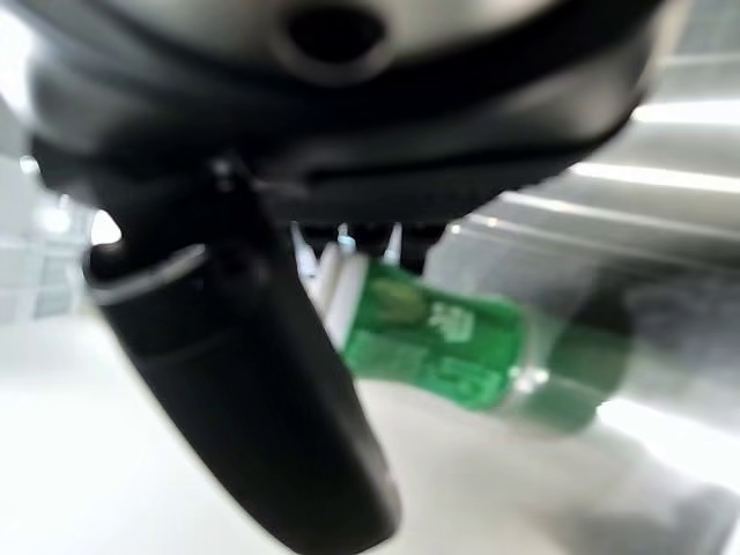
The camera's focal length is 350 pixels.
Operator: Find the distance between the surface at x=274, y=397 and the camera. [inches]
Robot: Approximately 2.6 in.
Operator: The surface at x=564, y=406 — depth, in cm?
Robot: Maybe 14.0 cm.
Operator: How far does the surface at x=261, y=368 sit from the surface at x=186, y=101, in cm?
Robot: Close to 4.3 cm.
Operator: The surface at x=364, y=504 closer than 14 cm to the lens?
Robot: Yes.
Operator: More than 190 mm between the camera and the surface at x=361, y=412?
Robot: No.
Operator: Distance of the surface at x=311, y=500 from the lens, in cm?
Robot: It's about 7.6 cm away.
